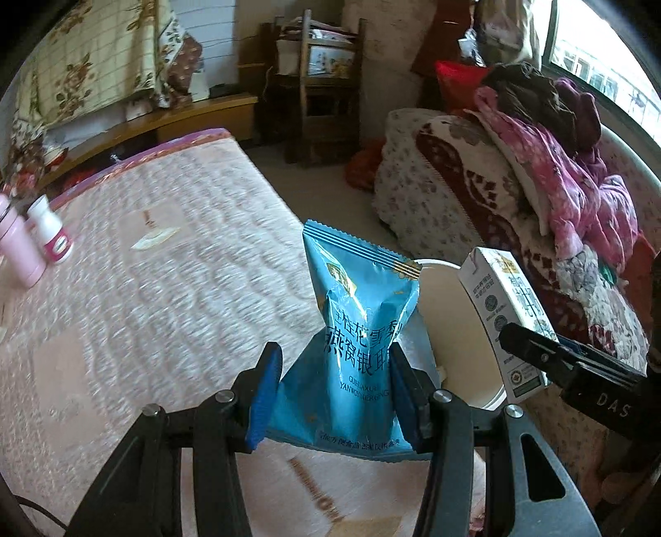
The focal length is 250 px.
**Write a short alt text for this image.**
A gripper holding a blue packet above a covered table in a cluttered living room.

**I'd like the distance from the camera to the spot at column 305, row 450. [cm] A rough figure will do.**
15cm

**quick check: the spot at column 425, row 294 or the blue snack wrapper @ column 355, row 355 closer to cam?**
The blue snack wrapper @ column 355, row 355

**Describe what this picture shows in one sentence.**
A black gripper holds a shiny blue packet over a table with a pale quilted cover, in a room with a wooden chair and a sofa piled with clothes and blankets.

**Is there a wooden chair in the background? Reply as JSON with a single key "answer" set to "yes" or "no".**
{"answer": "yes"}

